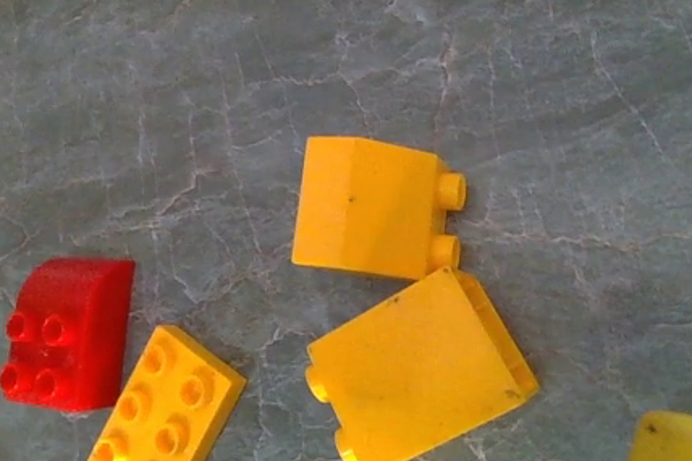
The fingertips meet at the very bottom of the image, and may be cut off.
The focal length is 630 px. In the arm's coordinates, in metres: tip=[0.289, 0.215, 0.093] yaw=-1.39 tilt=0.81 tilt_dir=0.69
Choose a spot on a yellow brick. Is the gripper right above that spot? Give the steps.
Yellow brick: pixel (427, 364)
Spot straight below the gripper: (409, 416)
Offset right in the image: about 0.005 m
Offset up in the image: about 0.010 m
Image right, in the arm's axes = (cos(yaw), sin(yaw)) = (cos(-1.39), sin(-1.39)) = (0.180, -0.984)
Image up, in the arm's axes = (-sin(yaw), cos(yaw)) = (0.984, 0.180)
Move = offset right * image right + offset up * image up = 0.005 * (0.180, -0.984) + 0.010 * (0.984, 0.180) = (0.011, -0.003) m
Goal = tip + move = (0.289, 0.215) + (0.011, -0.003) = (0.300, 0.212) m
Distance to move = sqrt(0.011^2 + (-0.003)^2) = 0.011 m
Lined up (within 0.02 m)? 0.011 < 0.02, so yes
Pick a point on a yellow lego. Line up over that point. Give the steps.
Yellow lego: pixel (165, 424)
Spot straight below the gripper: (409, 416)
Offset right in the image: about -0.078 m
Offset up in the image: about -0.007 m
Image right, in the arm's axes = (cos(yaw), sin(yaw)) = (cos(-1.39), sin(-1.39)) = (0.180, -0.984)
Image up, in the arm's axes = (-sin(yaw), cos(yaw)) = (0.984, 0.180)
Move = offset right * image right + offset up * image up = -0.078 * (0.180, -0.984) + (-0.007) * (0.984, 0.180) = (-0.021, 0.075) m
Goal = tip + move = (0.289, 0.215) + (-0.021, 0.075) = (0.268, 0.290) m
Distance to move = sqrt((-0.021)^2 + 0.075^2) = 0.078 m
Lined up before the move (within 0.02 m)? 0.078 >= 0.02, so no
